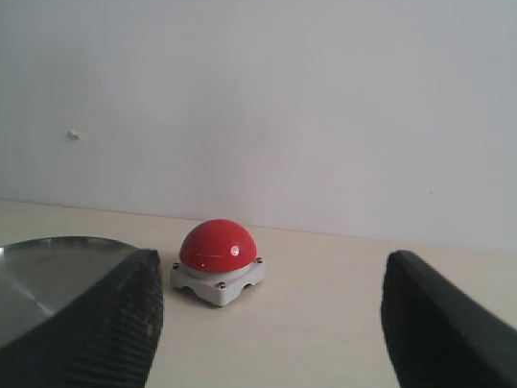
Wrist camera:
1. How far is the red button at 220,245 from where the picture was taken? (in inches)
Roughly 20.8 inches.
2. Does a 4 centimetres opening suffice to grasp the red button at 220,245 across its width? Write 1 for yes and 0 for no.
0
